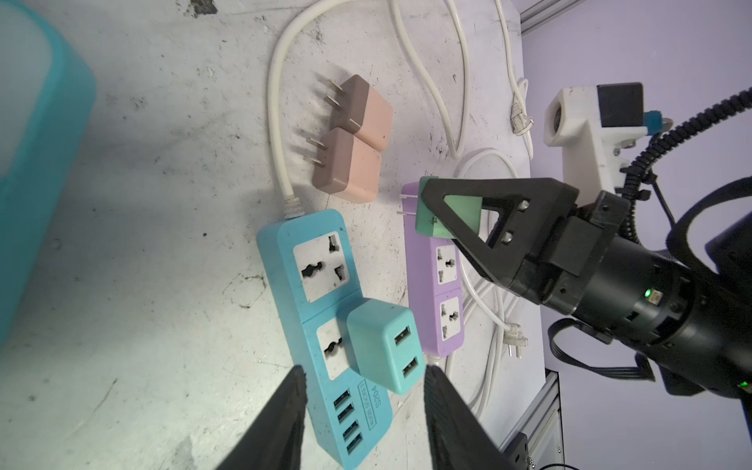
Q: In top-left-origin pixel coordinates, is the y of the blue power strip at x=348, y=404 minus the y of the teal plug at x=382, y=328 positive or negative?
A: Positive
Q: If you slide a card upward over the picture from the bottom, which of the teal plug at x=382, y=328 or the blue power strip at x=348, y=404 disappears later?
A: The teal plug
